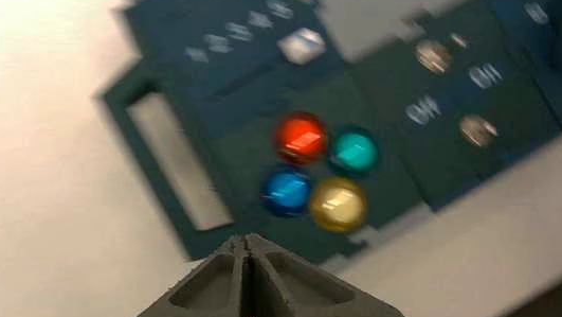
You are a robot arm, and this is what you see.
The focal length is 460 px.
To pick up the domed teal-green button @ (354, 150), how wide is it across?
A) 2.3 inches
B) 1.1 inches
B
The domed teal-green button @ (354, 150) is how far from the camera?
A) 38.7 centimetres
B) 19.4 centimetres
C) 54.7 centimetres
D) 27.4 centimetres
D
